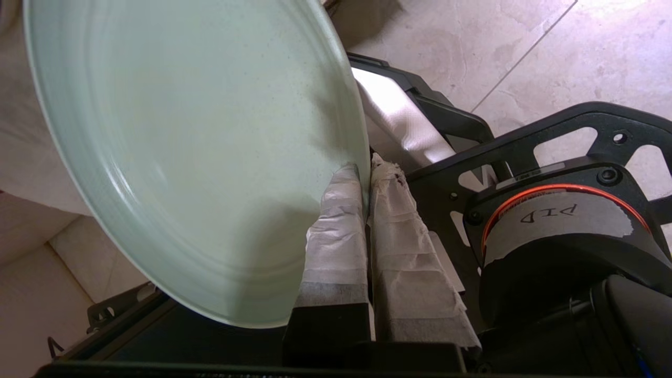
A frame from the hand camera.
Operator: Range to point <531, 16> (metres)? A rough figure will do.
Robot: 0.55
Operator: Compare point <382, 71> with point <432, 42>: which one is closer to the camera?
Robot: point <382, 71>
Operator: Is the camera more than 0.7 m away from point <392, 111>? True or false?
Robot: false
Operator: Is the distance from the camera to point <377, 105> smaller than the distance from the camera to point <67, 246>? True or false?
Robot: true
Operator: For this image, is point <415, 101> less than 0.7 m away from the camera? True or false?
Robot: true
